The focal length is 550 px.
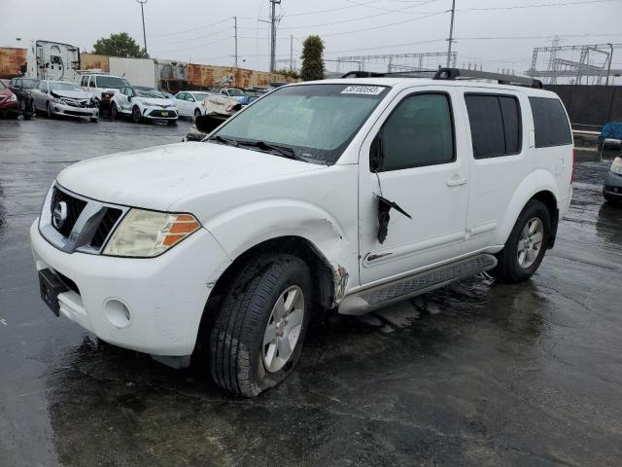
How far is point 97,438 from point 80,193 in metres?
1.26

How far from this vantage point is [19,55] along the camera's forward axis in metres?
42.4

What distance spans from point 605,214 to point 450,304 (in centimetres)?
578

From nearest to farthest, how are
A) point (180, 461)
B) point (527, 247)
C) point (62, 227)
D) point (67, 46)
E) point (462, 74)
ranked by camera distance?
point (180, 461) → point (62, 227) → point (462, 74) → point (527, 247) → point (67, 46)

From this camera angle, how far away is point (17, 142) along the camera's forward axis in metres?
14.4

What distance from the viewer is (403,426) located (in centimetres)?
292

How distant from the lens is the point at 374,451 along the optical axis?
270 centimetres

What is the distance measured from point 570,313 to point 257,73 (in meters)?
44.8

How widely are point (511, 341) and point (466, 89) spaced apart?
2.00 metres

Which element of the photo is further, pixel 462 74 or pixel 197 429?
pixel 462 74

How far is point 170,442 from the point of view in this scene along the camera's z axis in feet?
8.82

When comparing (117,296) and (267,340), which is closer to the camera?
(117,296)

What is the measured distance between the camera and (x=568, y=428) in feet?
9.84

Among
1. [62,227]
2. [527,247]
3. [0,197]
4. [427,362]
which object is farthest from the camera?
[0,197]

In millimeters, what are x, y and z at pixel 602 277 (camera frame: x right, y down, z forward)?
(3049, 463, 5715)

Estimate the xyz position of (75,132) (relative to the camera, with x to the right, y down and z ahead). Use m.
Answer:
(-7.79, -3.32, 18.03)

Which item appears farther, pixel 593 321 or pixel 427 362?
pixel 593 321

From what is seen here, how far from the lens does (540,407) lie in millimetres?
3201

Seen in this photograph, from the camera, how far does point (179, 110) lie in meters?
27.9

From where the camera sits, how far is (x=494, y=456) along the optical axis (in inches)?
107

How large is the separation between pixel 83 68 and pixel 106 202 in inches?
1757

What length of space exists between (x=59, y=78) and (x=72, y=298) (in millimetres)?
29015

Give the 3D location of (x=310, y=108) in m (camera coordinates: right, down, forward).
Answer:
(0.00, -0.89, 3.91)
